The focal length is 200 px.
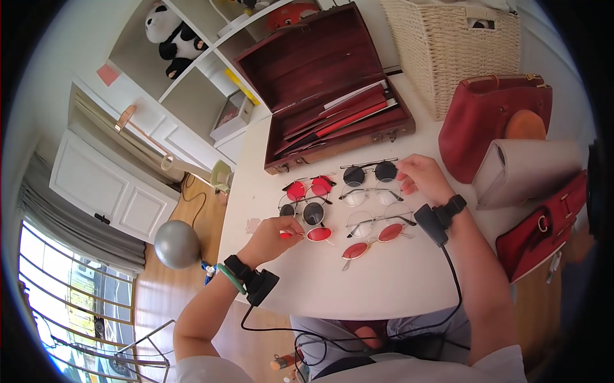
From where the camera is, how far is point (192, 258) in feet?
4.698

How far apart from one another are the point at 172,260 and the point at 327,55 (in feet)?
5.549

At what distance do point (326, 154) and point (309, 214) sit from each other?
138 mm

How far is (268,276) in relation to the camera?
0.992ft

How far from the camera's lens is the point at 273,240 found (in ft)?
1.050

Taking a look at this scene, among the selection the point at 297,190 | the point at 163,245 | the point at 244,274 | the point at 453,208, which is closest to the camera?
the point at 453,208

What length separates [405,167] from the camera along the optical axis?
1.024 ft

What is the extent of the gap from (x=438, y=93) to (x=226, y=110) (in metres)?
0.862

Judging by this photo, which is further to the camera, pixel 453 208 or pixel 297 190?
pixel 297 190

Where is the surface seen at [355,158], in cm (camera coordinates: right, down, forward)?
(12.0, -7.1, 42.5)

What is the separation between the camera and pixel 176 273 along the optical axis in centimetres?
171.6

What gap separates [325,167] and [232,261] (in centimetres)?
29.2

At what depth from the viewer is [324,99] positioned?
52.4 cm

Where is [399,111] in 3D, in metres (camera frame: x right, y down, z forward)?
(0.229, -0.184, 0.394)

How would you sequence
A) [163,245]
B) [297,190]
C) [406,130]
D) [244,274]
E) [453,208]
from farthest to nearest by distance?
[163,245] > [297,190] > [406,130] > [244,274] > [453,208]

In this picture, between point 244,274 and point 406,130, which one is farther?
point 406,130

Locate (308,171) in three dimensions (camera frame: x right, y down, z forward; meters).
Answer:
(0.017, -0.044, 0.485)

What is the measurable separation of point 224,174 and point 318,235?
1222 mm

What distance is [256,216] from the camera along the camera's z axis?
1.666 feet

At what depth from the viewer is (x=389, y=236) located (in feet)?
1.032

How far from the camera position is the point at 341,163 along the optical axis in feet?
1.439

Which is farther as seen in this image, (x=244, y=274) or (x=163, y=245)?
(x=163, y=245)

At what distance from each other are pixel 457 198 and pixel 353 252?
20.5cm
